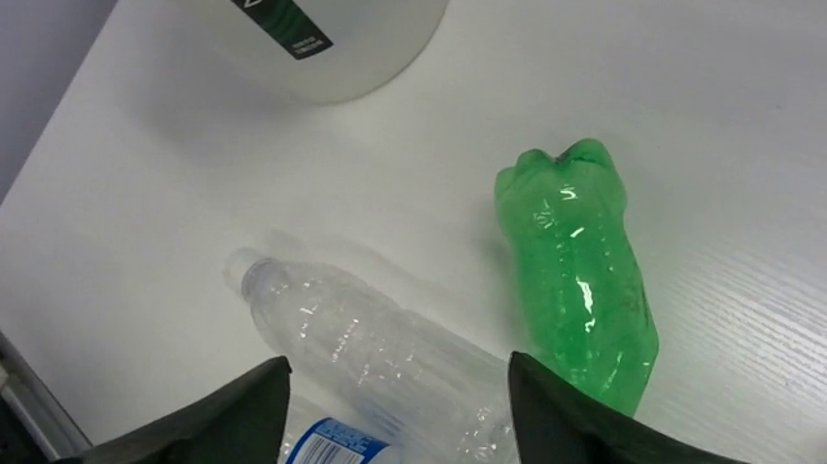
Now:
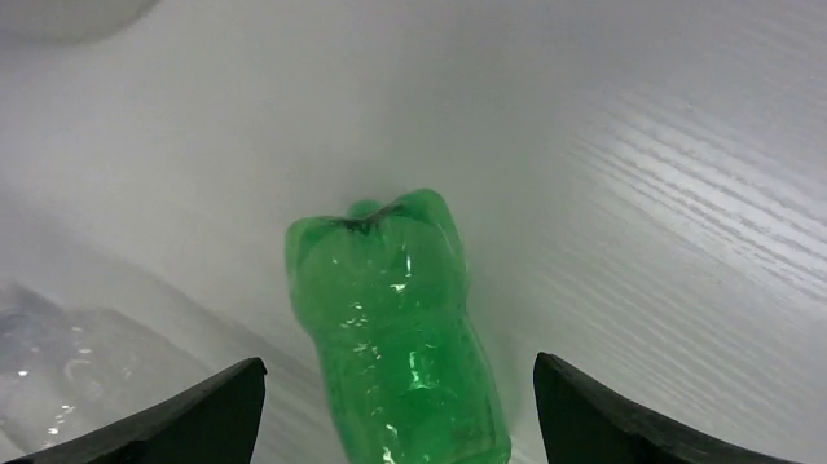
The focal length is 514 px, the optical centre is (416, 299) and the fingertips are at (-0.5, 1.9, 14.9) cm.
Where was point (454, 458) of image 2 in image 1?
[621, 320]
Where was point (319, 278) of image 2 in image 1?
[523, 197]
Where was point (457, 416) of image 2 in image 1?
[622, 290]
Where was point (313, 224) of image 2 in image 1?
[522, 160]
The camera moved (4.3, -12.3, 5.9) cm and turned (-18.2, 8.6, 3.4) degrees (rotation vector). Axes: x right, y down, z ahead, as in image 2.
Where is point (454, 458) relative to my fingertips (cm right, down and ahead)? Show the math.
Match in image 1: (621, 320)
Lens distortion: small
With the camera's turn undone = (621, 320) rotated by (18.2, -8.6, -3.4) degrees = (538, 146)
Parallax in y = 146 - 458 = -312 px
Pixels from centre = 146 - 299 = -153 px
Depth = (focal length * move down - pixels from centre * move ahead) / parallax = (514 * (-12.3) - (-153) * 5.9) / (-312) = (-6322.2 - (-902.7)) / (-312) = -5419.5 / (-312) = 17.4 cm
Right of the camera = (x - centre x) * depth / focal length = (454 - 416) * 17.4 / 514 = 1.3 cm
Down from the camera = (y - centre y) * depth / focal length = (458 - 299) * 17.4 / 514 = 5.4 cm
From the fingertips = (right, down, depth) - fingertips = (1.3, 5.4, 17.4) - (-0.5, 1.9, 14.9) = (1.8, 3.5, 2.5) cm
Between the fingers? no
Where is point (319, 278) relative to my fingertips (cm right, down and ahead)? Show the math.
Match in image 1: (523, 197)
Lens distortion: small
With the camera's turn undone = (523, 197) rotated by (18.2, -8.6, -3.4) degrees = (440, 8)
Parallax in y = 8 - 278 = -270 px
Pixels from centre = 8 - 299 = -291 px
Depth = (focal length * move down - pixels from centre * move ahead) / parallax = (514 * (-12.3) - (-291) * 5.9) / (-270) = (-6322.2 - (-1716.9)) / (-270) = -4605.3 / (-270) = 17.1 cm
Right of the camera = (x - centre x) * depth / focal length = (319 - 416) * 17.1 / 514 = -3.2 cm
Down from the camera = (y - centre y) * depth / focal length = (278 - 299) * 17.1 / 514 = -0.7 cm
From the fingertips = (right, down, depth) - fingertips = (-3.2, -0.7, 17.1) - (-0.5, 1.9, 14.9) = (-2.7, -2.6, 2.2) cm
Between the fingers? no
